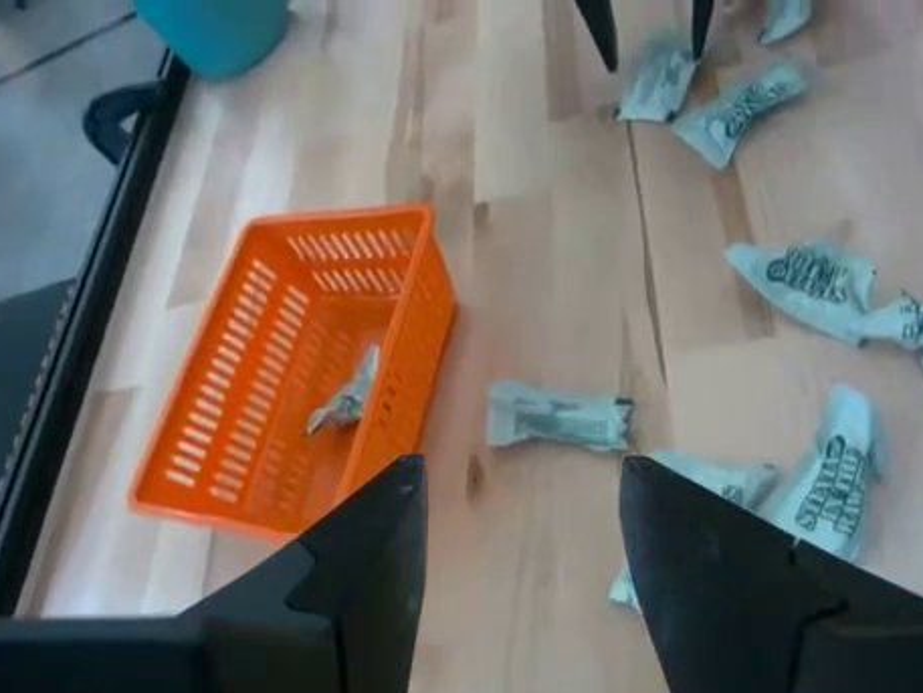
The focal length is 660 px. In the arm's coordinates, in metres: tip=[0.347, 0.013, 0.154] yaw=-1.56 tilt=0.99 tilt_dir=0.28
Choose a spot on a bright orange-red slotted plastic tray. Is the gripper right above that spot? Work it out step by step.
Bright orange-red slotted plastic tray: at (336, 283)
Spot straight below the gripper: (661, 649)
Offset right in the picture ~ -0.136 m
Offset up in the picture ~ 0.187 m
Picture right, in the arm's axes = (cos(yaw), sin(yaw)) = (cos(-1.56), sin(-1.56)) = (0.011, -1.000)
Picture up, in the arm's axes = (-sin(yaw), cos(yaw)) = (1.000, 0.011)
Move = offset right * picture right + offset up * picture up = -0.136 * (0.011, -1.000) + 0.187 * (1.000, 0.011) = (0.186, 0.138) m
Target = tip + move = (0.347, 0.013) + (0.186, 0.138) = (0.533, 0.151) m
Length of the move = sqrt(0.186**2 + 0.138**2) = 0.232 m
Lined up (within 0.02 m)? 0.232 >= 0.02, so no
